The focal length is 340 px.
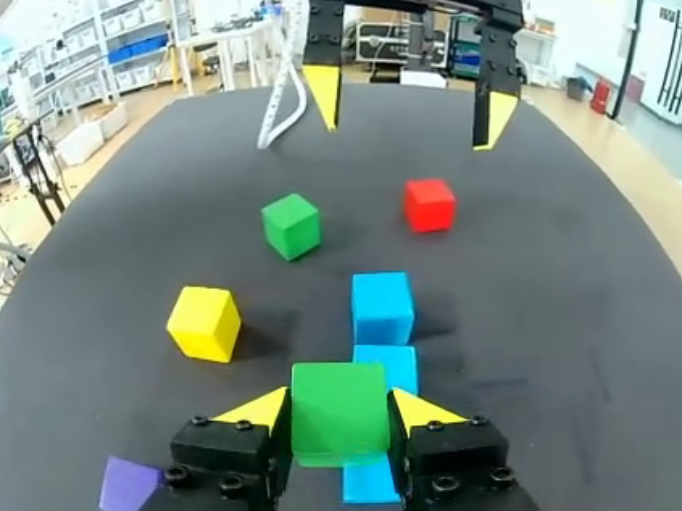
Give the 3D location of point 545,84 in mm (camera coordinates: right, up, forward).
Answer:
(2719, 2339, 3557)

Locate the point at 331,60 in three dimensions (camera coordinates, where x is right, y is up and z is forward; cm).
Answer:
(-0.6, 10.7, 16.5)

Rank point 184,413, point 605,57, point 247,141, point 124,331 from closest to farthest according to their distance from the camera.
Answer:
point 184,413
point 124,331
point 247,141
point 605,57

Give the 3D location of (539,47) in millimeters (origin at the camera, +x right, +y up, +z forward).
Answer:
(2627, 2845, 3379)

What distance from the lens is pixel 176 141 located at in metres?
0.40

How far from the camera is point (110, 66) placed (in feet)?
10.25

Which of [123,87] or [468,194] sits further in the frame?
[123,87]

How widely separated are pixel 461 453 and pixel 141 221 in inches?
12.35

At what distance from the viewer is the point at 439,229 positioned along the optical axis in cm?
26.1

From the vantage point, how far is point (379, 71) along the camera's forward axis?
3.16 m

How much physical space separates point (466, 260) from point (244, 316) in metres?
0.16

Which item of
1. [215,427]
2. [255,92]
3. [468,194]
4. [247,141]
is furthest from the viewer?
[255,92]

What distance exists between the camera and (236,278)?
22.8 cm

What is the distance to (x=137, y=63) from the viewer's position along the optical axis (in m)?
3.31

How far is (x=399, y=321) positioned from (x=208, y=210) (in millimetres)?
200

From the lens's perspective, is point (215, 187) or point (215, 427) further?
point (215, 187)

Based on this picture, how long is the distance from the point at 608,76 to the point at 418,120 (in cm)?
477.4

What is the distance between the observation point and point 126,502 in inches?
3.75

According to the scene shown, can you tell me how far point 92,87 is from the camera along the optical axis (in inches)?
130.18

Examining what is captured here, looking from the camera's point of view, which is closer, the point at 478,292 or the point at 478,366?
the point at 478,366

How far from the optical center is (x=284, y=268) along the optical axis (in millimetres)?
235

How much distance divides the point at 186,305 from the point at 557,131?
1.784ft

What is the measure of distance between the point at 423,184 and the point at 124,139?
2957 mm
